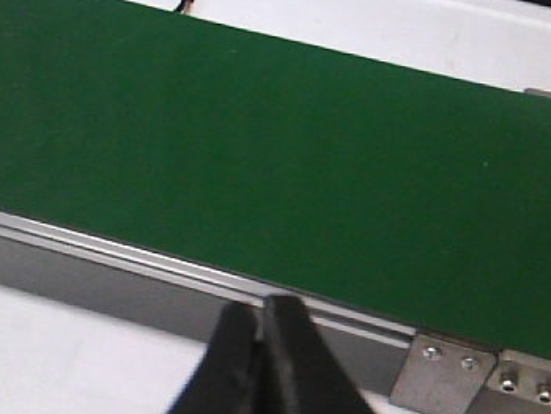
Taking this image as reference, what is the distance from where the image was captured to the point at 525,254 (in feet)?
1.124

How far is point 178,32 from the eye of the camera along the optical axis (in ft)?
1.340

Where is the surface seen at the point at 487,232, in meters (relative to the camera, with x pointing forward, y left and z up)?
(0.348, -0.094, -0.011)

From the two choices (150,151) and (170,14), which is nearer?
(150,151)

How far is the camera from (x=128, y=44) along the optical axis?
40.1 centimetres

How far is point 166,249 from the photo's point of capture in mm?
332

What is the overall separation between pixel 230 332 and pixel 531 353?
24.2cm

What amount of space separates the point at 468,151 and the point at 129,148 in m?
0.162

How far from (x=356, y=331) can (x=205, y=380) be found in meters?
0.246

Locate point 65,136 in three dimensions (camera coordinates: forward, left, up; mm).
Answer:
(363, 99, 33)

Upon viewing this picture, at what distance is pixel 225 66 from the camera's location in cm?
39.6

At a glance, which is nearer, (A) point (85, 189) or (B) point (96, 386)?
(A) point (85, 189)

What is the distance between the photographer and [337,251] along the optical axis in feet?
1.106

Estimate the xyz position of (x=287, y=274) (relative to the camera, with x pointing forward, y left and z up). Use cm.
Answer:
(32.9, -0.5, -2.8)

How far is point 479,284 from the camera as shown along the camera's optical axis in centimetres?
33.2

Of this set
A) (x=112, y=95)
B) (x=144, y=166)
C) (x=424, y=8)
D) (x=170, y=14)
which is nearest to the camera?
(x=144, y=166)

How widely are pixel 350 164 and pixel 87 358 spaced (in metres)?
0.156

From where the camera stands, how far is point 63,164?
1.161 ft

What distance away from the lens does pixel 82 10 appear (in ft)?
1.357

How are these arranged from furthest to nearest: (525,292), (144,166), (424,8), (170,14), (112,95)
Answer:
(424,8)
(170,14)
(112,95)
(144,166)
(525,292)

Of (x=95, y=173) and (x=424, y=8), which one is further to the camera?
(x=424, y=8)

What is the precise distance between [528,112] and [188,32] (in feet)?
0.592

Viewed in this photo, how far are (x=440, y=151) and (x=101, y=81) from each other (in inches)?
6.73
